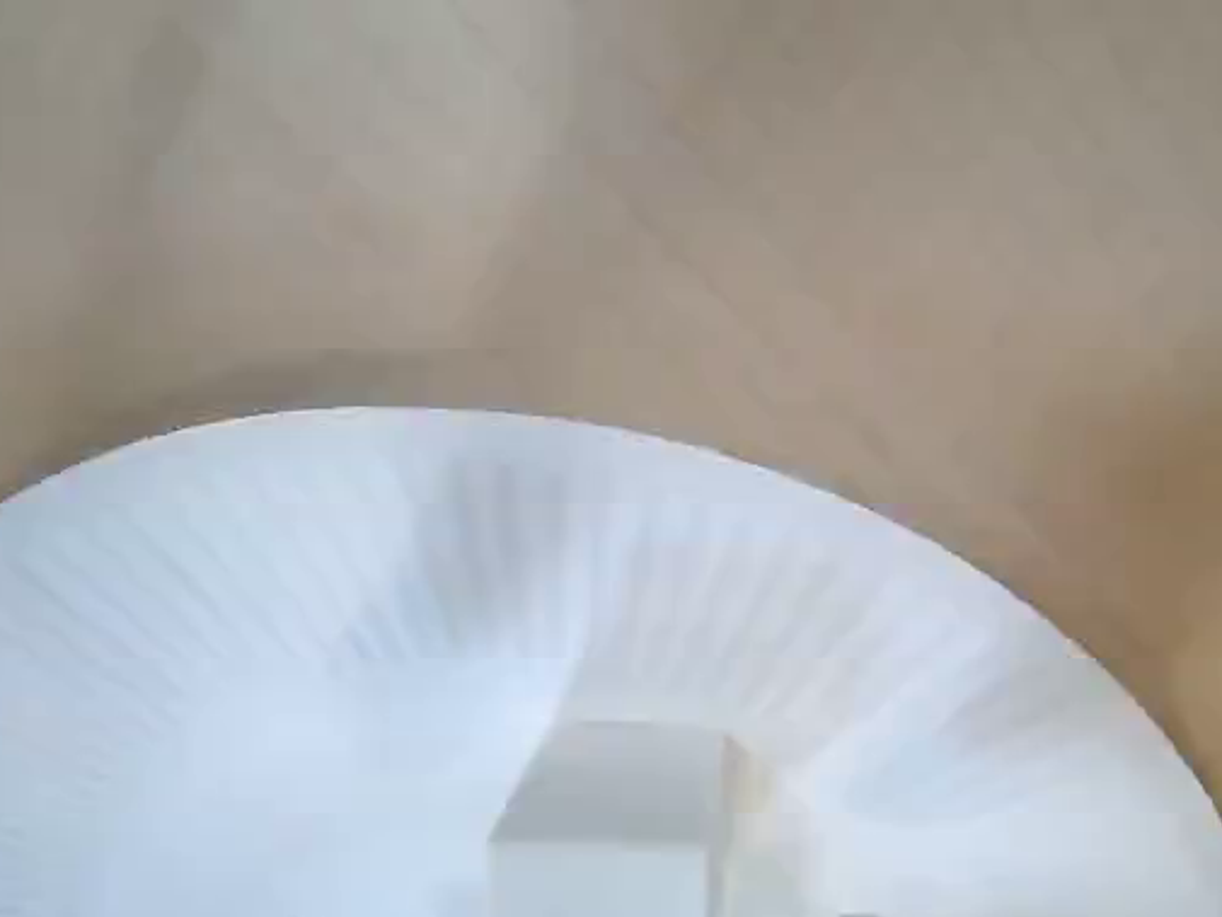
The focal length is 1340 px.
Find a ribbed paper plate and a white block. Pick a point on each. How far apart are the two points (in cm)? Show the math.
Ribbed paper plate: at (250, 666), depth ≈ 13.4 cm
White block: at (606, 845), depth ≈ 12.1 cm
Difference across the image ≈ 4.5 cm
Depth difference = 13.4 - 12.1 = 1.3 cm
Straight-line distance = √(difference across the image² + depth difference²) = √(4.5² + 1.3²) = 4.7 cm
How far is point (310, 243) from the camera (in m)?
0.125
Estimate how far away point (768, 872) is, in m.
0.149
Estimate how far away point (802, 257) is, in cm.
12.4
